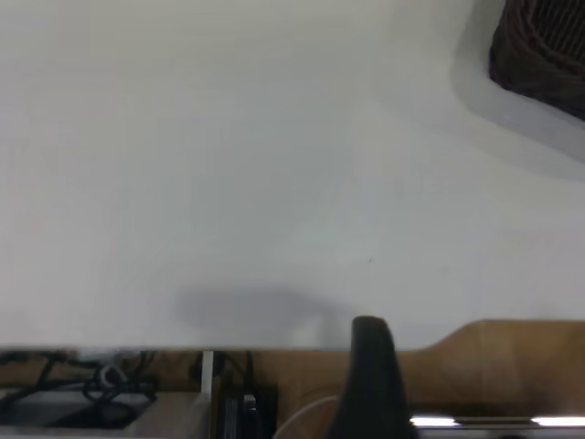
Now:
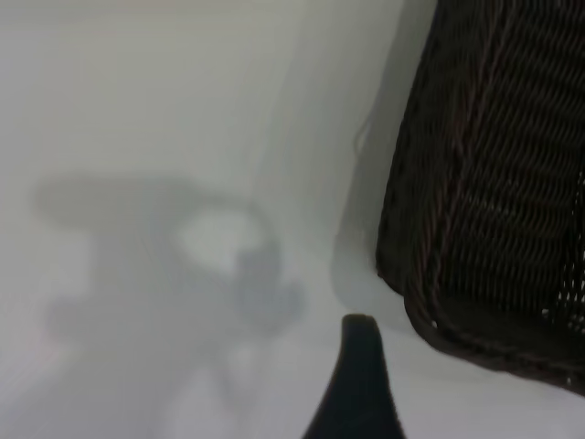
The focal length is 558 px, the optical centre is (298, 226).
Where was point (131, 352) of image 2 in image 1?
[288, 115]
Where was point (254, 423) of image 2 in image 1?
[375, 185]
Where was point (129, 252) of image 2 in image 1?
[294, 43]
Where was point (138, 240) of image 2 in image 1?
[301, 34]
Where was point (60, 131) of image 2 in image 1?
out of view
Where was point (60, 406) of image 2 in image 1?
[235, 144]
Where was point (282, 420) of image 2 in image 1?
[398, 187]
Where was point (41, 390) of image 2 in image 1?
[223, 131]
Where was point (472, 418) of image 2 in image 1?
[568, 217]
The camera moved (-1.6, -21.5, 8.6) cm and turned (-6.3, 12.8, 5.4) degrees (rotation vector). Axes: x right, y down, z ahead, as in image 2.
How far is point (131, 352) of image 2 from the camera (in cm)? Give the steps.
Match in image 1: (288, 115)
Lens distortion: small
With the camera's turn undone = (288, 115) rotated by (6.3, -12.8, -5.4) degrees = (144, 52)
Shift in y = 52 − 352 = -300 px
Pixels from centre = 52 − 226 = -174 px
Depth = (focal length × move down − pixels from centre × move ahead) ÷ shift = (558 × (-21.5) − (-174) × 8.6) ÷ (-300) = (-11997 − (-1496.4)) ÷ (-300) = -10500.6 ÷ (-300) = 35.0 cm
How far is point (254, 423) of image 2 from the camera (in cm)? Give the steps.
Match in image 1: (375, 185)
Lens distortion: small
With the camera's turn undone = (375, 185) rotated by (6.3, -12.8, -5.4) degrees = (243, 121)
Shift in y = 121 − 423 = -302 px
Pixels from centre = 121 − 226 = -105 px
Depth = (focal length × move down − pixels from centre × move ahead) ÷ shift = (558 × (-21.5) − (-105) × 8.6) ÷ (-302) = (-11997 − (-903)) ÷ (-302) = -11094 ÷ (-302) = 36.7 cm
